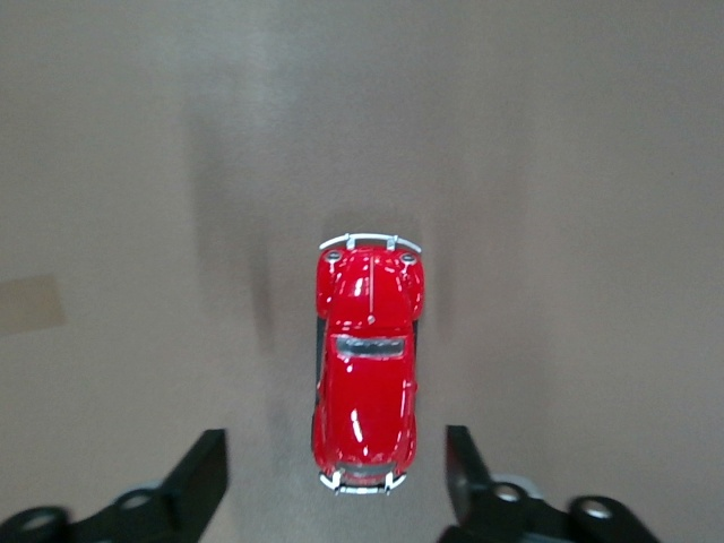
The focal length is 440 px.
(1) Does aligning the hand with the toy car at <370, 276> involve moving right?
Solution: yes
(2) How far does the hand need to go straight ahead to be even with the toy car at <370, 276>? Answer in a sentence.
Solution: Ignoring sideways offset, the toy car at <370, 276> is ahead of the fingertips along the gripper's axis by 0.010 meters.
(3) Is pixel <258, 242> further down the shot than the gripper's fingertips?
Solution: No.
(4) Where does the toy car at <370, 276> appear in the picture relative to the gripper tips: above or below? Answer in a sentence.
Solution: In the picture, the toy car at <370, 276> is above the gripper tips.
